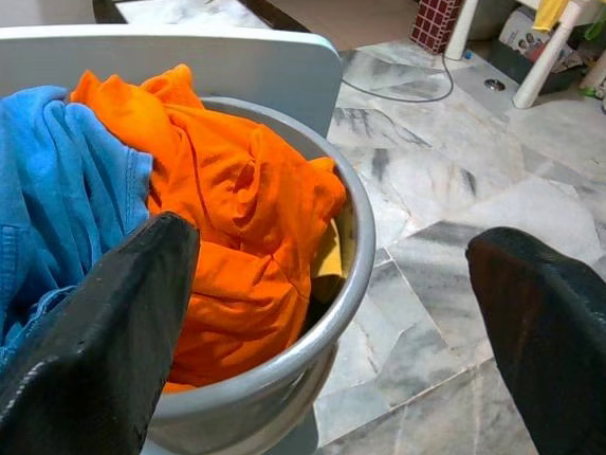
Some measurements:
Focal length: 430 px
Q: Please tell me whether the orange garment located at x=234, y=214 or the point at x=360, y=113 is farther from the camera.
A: point at x=360, y=113
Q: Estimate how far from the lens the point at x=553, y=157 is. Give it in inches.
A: 56.0
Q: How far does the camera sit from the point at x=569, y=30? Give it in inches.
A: 55.3
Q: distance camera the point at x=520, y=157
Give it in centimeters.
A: 140.3
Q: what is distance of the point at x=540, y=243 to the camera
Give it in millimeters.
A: 83
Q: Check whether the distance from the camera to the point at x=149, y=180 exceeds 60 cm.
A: No
